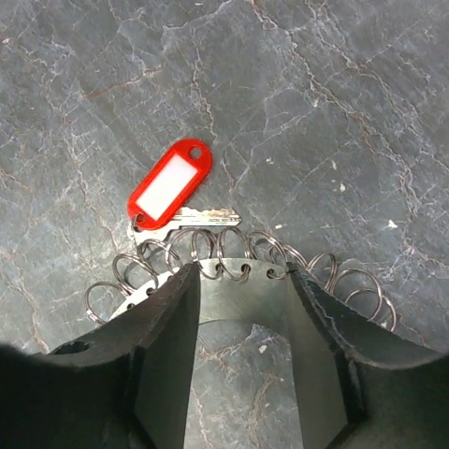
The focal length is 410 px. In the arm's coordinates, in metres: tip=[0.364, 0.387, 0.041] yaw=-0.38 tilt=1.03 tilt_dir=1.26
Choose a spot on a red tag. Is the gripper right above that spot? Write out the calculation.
Red tag: pixel (172, 181)
Spot straight below the gripper: (249, 273)
Gap right in the image ≈ -0.035 m
Gap up in the image ≈ 0.042 m
Image right, in the arm's axes = (cos(yaw), sin(yaw)) = (cos(-0.38), sin(-0.38)) = (0.929, -0.371)
Image up, in the arm's axes = (-sin(yaw), cos(yaw)) = (0.371, 0.929)
Move = gap right * image right + gap up * image up = -0.035 * (0.929, -0.371) + 0.042 * (0.371, 0.929) = (-0.017, 0.052) m
New position = tip + move = (0.364, 0.387) + (-0.017, 0.052) = (0.347, 0.439) m
Length of the move = sqrt((-0.017)^2 + 0.052^2) = 0.055 m
Lined up (within 0.02 m)? 0.055 >= 0.02, so no
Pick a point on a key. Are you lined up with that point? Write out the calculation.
Key: pixel (216, 217)
Spot straight below the gripper: (249, 273)
Gap right in the image ≈ -0.014 m
Gap up in the image ≈ 0.025 m
Image right, in the arm's axes = (cos(yaw), sin(yaw)) = (cos(-0.38), sin(-0.38)) = (0.929, -0.371)
Image up, in the arm's axes = (-sin(yaw), cos(yaw)) = (0.371, 0.929)
Move = gap right * image right + gap up * image up = -0.014 * (0.929, -0.371) + 0.025 * (0.371, 0.929) = (-0.004, 0.028) m
New position = tip + move = (0.364, 0.387) + (-0.004, 0.028) = (0.360, 0.415) m
Length of the move = sqrt((-0.004)^2 + 0.028^2) = 0.028 m
Lined up (within 0.02 m)? 0.028 >= 0.02, so no
